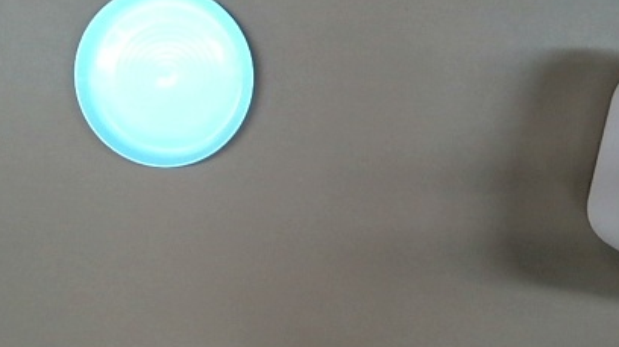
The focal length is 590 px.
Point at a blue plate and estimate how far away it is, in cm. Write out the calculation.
Location: (163, 64)
Edges: (75, 75), (252, 75)
Size in pixels = 252 − 75 = 177 px
Actual size ≈ 18.3 cm
Depth = focal length × actual size / size in pixels = 590 × 18.3 / 177 = 61.0 cm
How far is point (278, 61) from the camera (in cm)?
61.2
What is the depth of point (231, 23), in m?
0.594
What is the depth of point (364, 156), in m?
0.624
